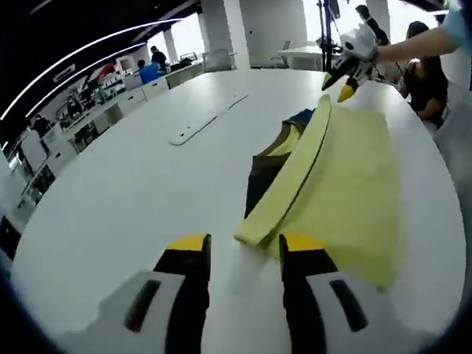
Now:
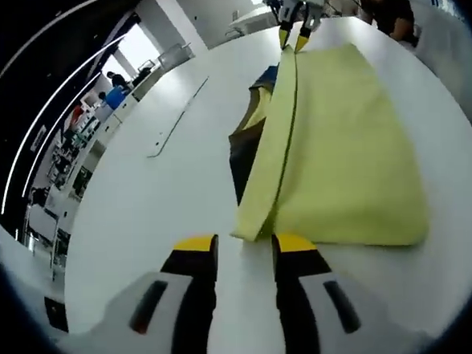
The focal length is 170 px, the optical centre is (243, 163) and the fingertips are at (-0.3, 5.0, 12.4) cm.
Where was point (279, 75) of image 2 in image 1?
[312, 120]
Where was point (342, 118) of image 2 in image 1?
[352, 174]
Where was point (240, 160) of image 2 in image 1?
[258, 179]
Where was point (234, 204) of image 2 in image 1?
[241, 213]
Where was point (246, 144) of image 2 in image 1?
[267, 167]
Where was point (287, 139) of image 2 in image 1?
[305, 176]
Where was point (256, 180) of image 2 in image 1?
[268, 200]
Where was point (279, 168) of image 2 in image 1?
[290, 197]
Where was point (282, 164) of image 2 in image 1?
[293, 195]
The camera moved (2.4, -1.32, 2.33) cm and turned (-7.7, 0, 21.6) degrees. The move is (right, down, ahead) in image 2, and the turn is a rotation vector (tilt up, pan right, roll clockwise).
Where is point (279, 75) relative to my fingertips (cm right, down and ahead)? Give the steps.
Same point in image 1: (312, 120)
Lens distortion: significant, but it mostly cancels in the depth
Corrected for the turn = (312, 120) rotated by (7.7, 0, -21.6) degrees = (290, 71)
Shift in x = 290 - 279 = 11 px
Pixels from centre = 290 - 243 = 47 px
Depth = (focal length × move right - pixels from centre × move ahead) / shift = (170 × 2.4 - 47 × 2.33) / 11 = (408 - 109.51) / 11 = 298.49 / 11 = 27.1 cm
Right of the camera ≈ 6.5 cm
Down from the camera ≈ -15.9 cm
Offset = (right, down, depth) - fingertips = (6.5, -15.9, 27.1) - (-0.3, 5.0, 12.4) = (6.8, -20.9, 14.7) cm
Would the fingertips close on that exact spot? no
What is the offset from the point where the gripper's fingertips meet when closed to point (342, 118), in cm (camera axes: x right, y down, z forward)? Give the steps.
Same point in image 1: (352, 174)
Lens distortion: too large to triangulate
Estimated depth ≈ 17.1 cm
Right of the camera ≈ 11.7 cm
Down from the camera ≈ -5.3 cm
Offset = (right, down, depth) - fingertips = (11.7, -5.3, 17.1) - (-0.3, 5.0, 12.4) = (12.0, -10.3, 4.7) cm
Would the fingertips close on that exact spot? no
